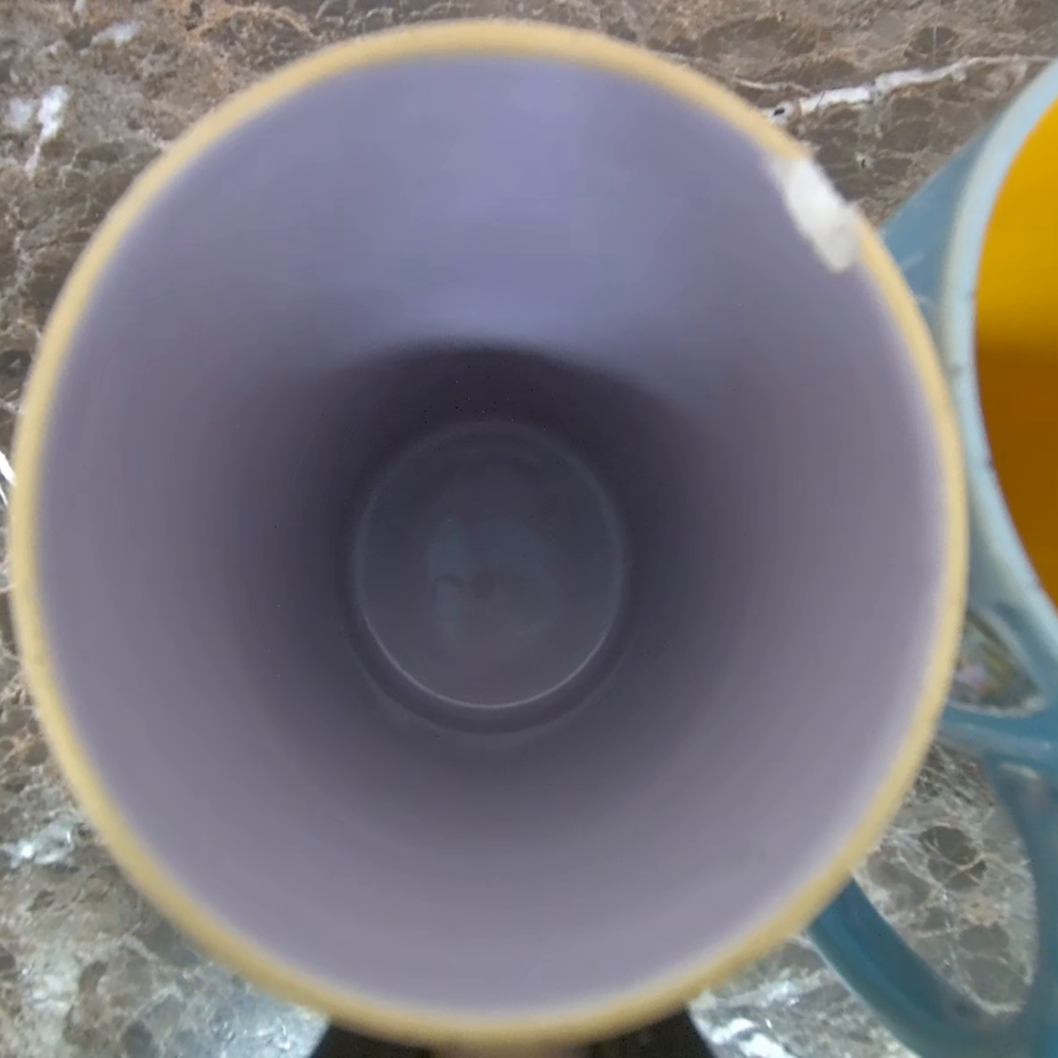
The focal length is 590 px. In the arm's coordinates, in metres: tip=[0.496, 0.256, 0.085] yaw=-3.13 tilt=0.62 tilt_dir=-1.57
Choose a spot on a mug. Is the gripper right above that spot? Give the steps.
Mug: pixel (487, 516)
Going straight down, the gripper lands at: (502, 760)
Error right in the picture ~ -0.004 m
Error up in the picture ~ 0.061 m
Picture right, in the arm's axes = (cos(yaw), sin(yaw)) = (cos(-3.13), sin(-3.13)) = (-1.000, -0.012)
Picture up, in the arm's axes = (-sin(yaw), cos(yaw)) = (0.012, -1.000)
Move = error right * picture right + error up * picture up = -0.004 * (-1.000, -0.012) + 0.061 * (0.012, -1.000) = (0.005, -0.061) m
Target = tip + move = (0.496, 0.256) + (0.005, -0.061) = (0.501, 0.195) m
Distance to move = sqrt(0.005**2 + (-0.061)**2) = 0.061 m
Lined up (within 0.02 m)? 0.061 >= 0.02, so no
